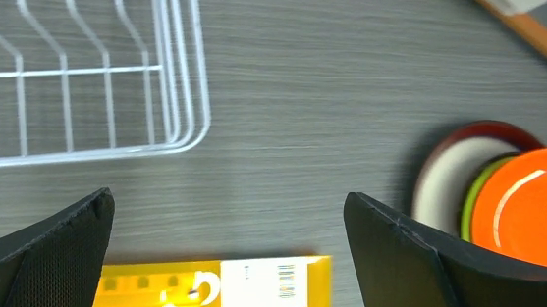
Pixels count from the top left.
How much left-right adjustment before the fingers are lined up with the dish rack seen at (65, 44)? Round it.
Left 14 centimetres

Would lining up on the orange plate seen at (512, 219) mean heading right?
Yes

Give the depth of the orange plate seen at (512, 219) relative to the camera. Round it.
34 centimetres

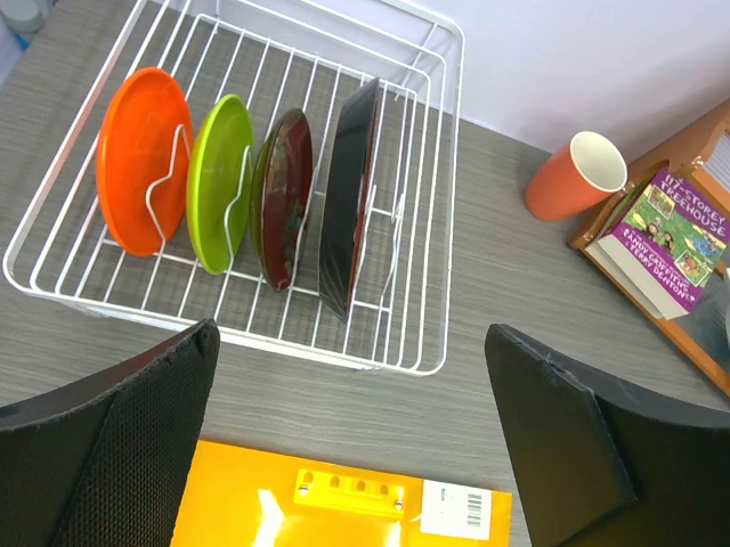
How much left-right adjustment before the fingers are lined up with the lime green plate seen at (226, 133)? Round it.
Left 11 centimetres

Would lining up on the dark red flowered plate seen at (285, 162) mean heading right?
No

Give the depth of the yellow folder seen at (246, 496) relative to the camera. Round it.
36 centimetres

